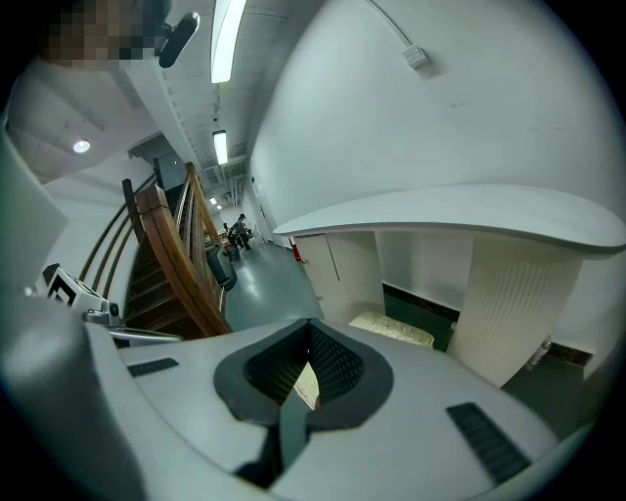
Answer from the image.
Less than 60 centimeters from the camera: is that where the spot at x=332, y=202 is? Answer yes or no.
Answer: no
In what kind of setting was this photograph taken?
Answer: The photograph was taken indoors, in a corridor beside a wooden staircase.
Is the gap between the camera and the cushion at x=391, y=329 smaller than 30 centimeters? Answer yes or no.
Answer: no
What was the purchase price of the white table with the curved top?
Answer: The purchase price of the table cannot be determined from the photograph.
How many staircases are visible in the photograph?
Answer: One staircase.
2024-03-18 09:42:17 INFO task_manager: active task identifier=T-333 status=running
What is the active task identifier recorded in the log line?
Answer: The active task identifier recorded in the log line is T-333.
